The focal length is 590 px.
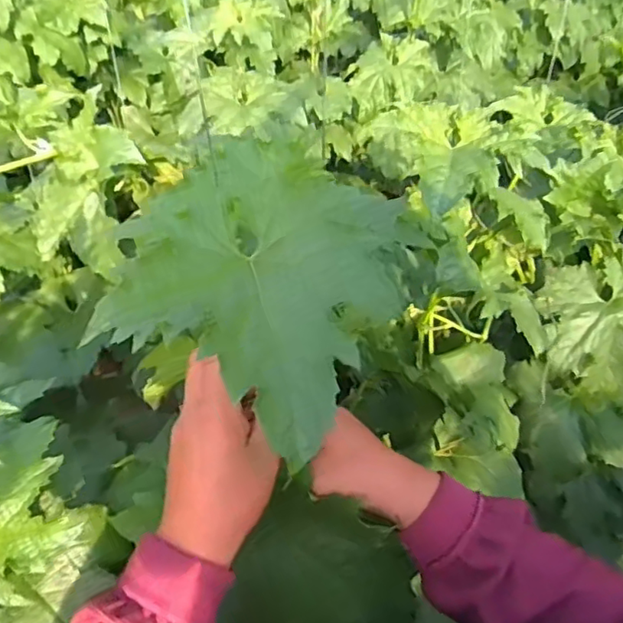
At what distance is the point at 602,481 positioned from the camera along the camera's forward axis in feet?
3.117

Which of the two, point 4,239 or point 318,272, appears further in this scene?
point 4,239

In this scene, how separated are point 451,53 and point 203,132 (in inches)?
25.43

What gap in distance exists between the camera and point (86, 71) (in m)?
1.627

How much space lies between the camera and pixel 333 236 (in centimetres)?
36.6

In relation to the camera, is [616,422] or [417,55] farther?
[417,55]

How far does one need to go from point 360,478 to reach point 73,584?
0.244 m

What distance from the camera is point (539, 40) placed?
1408 mm

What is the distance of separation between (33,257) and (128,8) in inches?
51.01

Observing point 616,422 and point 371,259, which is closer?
point 371,259

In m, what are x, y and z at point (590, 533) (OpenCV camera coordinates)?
(0.478, 0.380, 1.017)

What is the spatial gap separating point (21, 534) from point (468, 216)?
1.528 ft

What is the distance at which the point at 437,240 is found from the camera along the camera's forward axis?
55.2cm

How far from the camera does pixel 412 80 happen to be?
1110 millimetres

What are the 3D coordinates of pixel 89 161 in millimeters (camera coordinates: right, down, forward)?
(-309, -209, 831)

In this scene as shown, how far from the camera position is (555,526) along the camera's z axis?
1.031 metres

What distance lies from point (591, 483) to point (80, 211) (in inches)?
34.99

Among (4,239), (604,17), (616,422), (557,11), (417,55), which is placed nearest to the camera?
(4,239)

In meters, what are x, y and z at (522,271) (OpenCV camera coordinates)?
(0.292, -0.056, 0.814)

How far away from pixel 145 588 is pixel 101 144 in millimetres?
600

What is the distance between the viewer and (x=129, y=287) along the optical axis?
1.060ft

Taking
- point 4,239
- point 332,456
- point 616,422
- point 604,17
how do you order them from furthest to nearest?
point 604,17 → point 616,422 → point 4,239 → point 332,456

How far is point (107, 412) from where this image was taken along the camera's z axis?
1.026 meters
